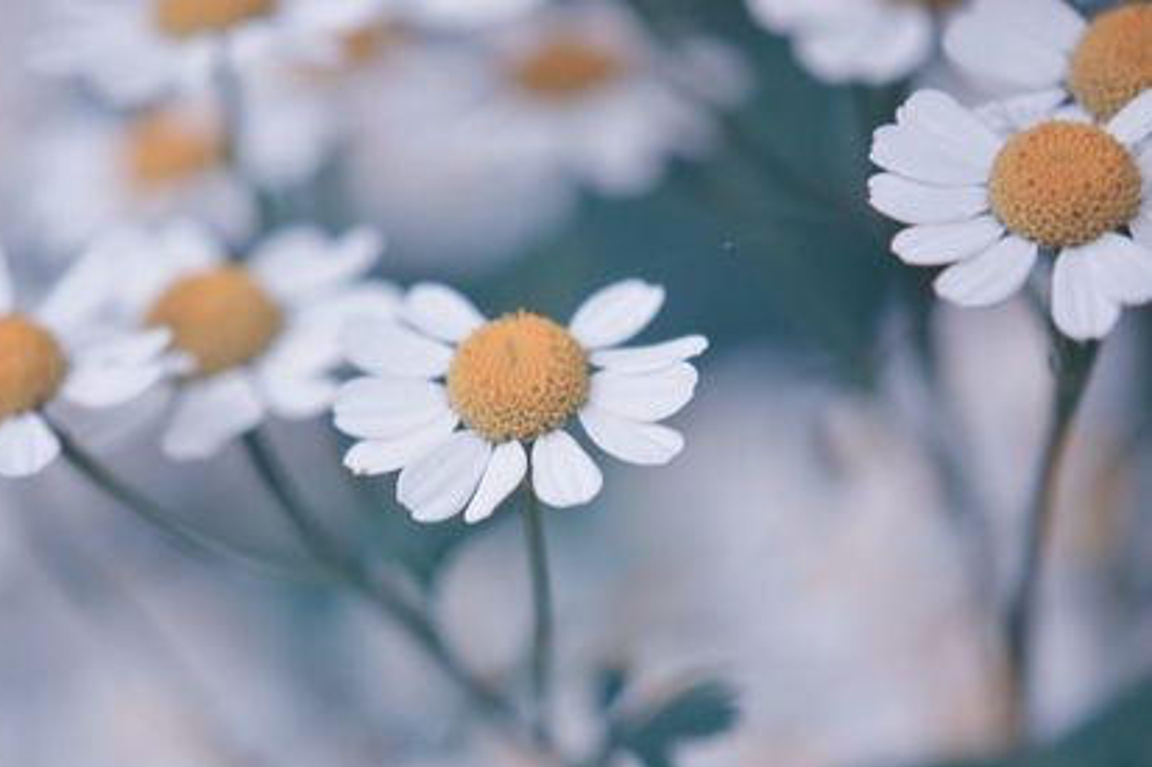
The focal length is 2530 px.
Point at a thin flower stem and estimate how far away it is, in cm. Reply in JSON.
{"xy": [1044, 520], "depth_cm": 16.0}
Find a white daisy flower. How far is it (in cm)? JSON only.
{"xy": [509, 400], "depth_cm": 13.8}
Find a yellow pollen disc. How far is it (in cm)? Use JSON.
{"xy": [1064, 185], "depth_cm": 13.2}
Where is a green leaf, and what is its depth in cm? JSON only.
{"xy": [673, 726], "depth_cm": 15.2}
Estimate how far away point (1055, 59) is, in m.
0.14
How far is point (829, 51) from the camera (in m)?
0.16
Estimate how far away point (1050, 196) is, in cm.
13.2
